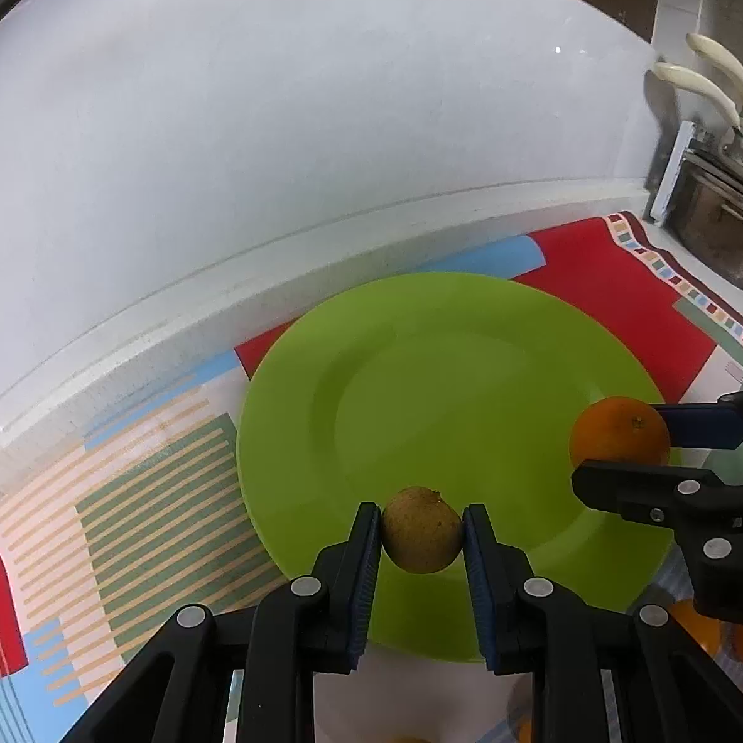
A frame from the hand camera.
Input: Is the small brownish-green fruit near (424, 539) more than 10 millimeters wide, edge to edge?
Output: Yes.
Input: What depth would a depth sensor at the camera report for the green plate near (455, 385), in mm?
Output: 202 millimeters.
